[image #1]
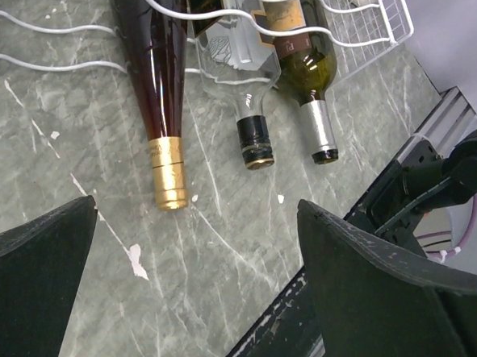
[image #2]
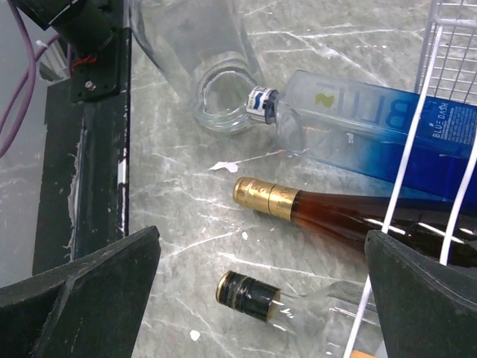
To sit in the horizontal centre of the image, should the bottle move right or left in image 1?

right

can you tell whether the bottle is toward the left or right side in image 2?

right

